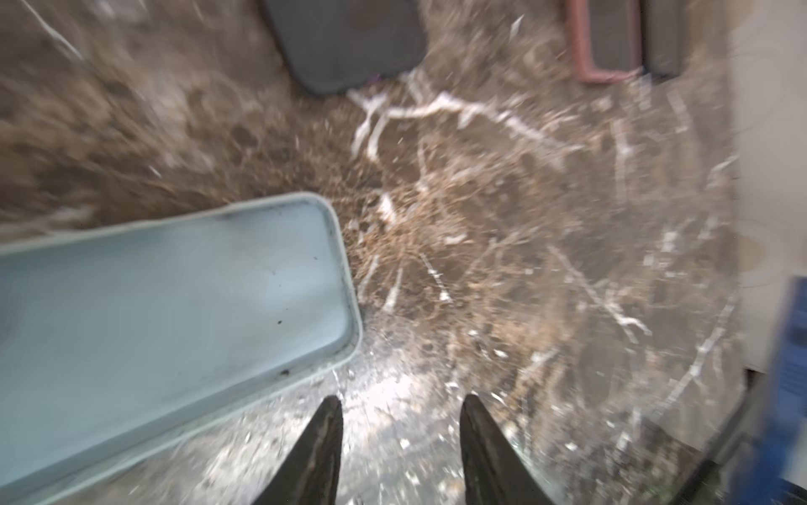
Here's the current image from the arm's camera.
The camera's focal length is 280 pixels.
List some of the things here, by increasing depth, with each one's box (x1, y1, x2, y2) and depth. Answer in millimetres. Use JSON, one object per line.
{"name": "light blue tray", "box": [0, 193, 361, 504], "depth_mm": 102}
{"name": "dark gray rectangular object", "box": [258, 0, 427, 96], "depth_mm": 125}
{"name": "red rectangular device", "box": [566, 0, 642, 83], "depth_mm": 219}
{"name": "black smartphone", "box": [640, 0, 686, 78], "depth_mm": 259}

